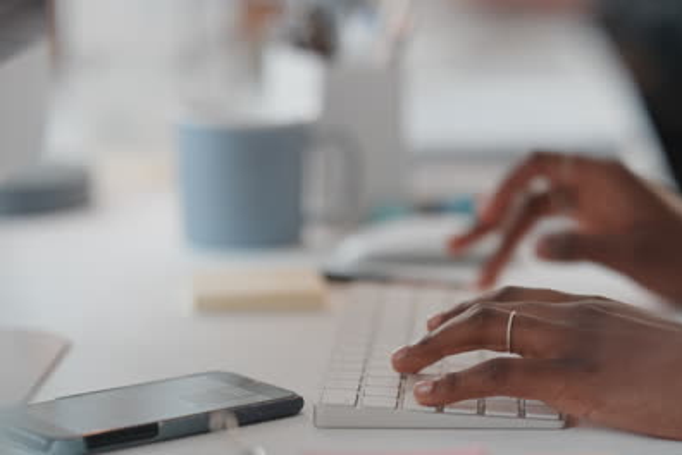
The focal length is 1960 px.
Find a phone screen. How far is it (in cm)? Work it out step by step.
Location: (148, 404)
Edges: (31, 414), (283, 390)
Span in pixels = √((283 - 31)² + (414 - 390)²) = 253 px
Actual span ≈ 11.7 cm
Distance from the camera = focal length · actual span / span in pixels = 1960 · 11.7 / 253 = 90.6 cm
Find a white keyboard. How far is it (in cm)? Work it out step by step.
Location: (391, 390)
Edges: (338, 338), (558, 428)
Span in pixels = √((558 - 338)² + (428 - 338)²) = 238 px
Actual span ≈ 11.5 cm
Distance from the camera = focal length · actual span / span in pixels = 1960 · 11.5 / 238 = 94.7 cm
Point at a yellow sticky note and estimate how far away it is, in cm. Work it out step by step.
Location: (259, 292)
Edges: (193, 292), (326, 290)
Span in pixels = √((326 - 193)² + (292 - 290)²) = 133 px
Actual span ≈ 7.5 cm
Distance from the camera = focal length · actual span / span in pixels = 1960 · 7.5 / 133 = 110.5 cm
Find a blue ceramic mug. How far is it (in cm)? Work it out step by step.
Location: (248, 181)
Edges: (181, 199), (359, 152)
Span in pixels = √((359 - 181)² + (199 - 152)²) = 184 px
Actual span ≈ 11.8 cm
Distance from the camera = focal length · actual span / span in pixels = 1960 · 11.8 / 184 = 125.7 cm
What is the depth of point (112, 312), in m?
1.10
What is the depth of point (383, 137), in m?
1.35
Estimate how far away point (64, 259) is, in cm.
123.4
